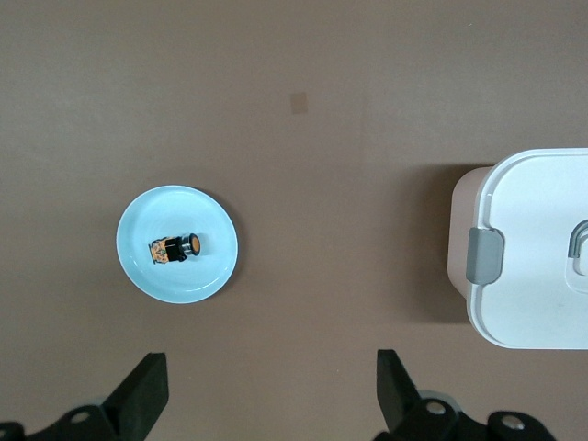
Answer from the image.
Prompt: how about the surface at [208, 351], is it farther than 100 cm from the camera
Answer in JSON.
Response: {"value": false}

